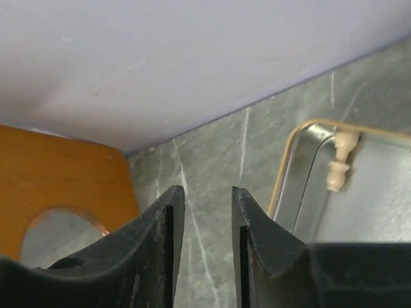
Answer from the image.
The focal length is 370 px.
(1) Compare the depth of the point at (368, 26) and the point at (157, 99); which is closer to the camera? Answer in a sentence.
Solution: Of the two, the point at (368, 26) and the point at (157, 99), the one nearest the camera is the point at (368, 26).
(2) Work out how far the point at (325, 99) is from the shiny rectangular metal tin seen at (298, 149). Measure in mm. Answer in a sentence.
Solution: The real-world distance between the point at (325, 99) and the shiny rectangular metal tin seen at (298, 149) is approximately 51 millimeters.
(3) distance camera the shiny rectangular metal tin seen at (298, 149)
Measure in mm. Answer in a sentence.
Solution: From the lens, the shiny rectangular metal tin seen at (298, 149) is about 276 millimeters away.
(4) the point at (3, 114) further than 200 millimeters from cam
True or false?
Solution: true
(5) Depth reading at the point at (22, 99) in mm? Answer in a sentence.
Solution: The point at (22, 99) sits 302 millimeters from the camera.
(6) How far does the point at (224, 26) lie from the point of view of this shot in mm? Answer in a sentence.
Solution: Seen from the camera, the point at (224, 26) lies at a depth of 245 millimeters.
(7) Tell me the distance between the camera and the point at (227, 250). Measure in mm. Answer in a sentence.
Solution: In this image, the depth of the point at (227, 250) is roughly 327 millimeters.
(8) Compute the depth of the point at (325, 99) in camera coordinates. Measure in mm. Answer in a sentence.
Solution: In camera coordinates, the point at (325, 99) has a depth of 292 millimeters.
